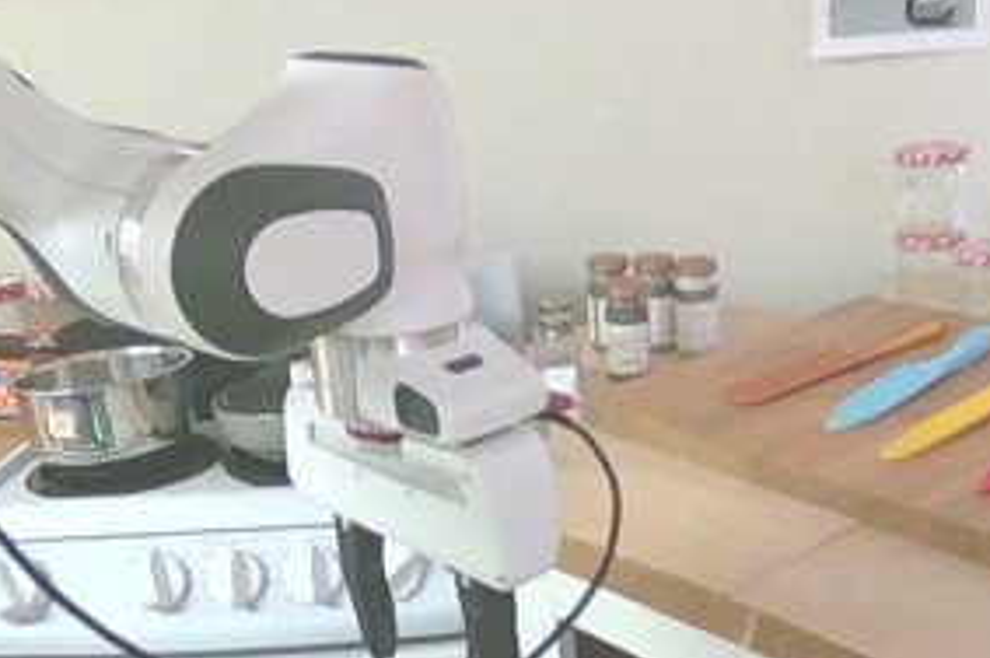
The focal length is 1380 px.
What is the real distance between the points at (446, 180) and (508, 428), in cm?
12.4
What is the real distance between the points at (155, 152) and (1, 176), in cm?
7.0
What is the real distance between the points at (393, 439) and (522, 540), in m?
0.089
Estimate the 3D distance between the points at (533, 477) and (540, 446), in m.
0.017
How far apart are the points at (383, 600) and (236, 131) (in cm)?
30.2
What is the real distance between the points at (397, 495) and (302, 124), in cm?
20.5
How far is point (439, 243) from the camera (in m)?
0.670
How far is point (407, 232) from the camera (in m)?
0.656
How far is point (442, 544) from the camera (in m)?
0.715
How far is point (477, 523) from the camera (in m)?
0.684
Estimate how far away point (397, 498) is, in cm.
73.4
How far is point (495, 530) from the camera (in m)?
0.670
